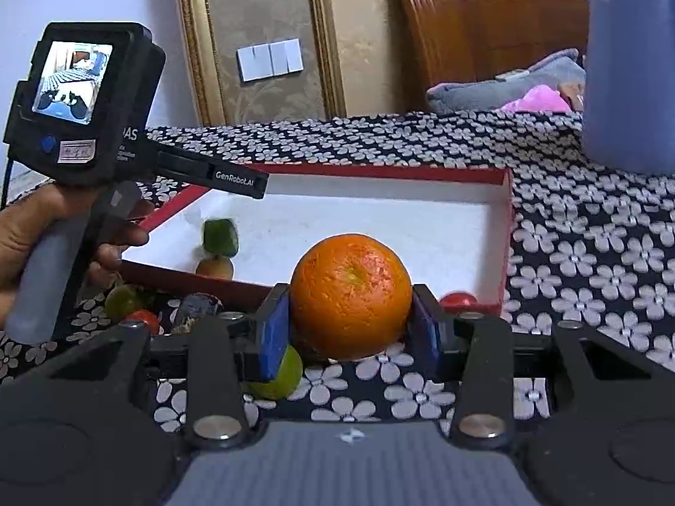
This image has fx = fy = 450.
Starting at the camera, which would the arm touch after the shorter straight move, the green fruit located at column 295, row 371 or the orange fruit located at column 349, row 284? the orange fruit
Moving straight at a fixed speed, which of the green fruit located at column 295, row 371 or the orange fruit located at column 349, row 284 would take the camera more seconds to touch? the green fruit
